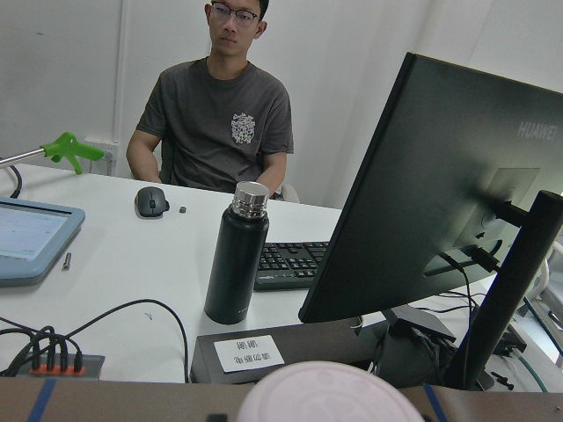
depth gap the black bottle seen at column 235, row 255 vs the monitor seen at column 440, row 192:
12.6 centimeters
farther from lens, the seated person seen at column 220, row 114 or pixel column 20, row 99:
Pixel column 20, row 99
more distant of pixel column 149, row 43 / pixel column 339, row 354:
Pixel column 149, row 43
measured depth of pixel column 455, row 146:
42.9 centimeters
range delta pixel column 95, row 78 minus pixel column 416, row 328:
134.8 centimeters
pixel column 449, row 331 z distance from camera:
70.2 centimeters
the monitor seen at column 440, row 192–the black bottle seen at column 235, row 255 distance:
29.0 centimeters
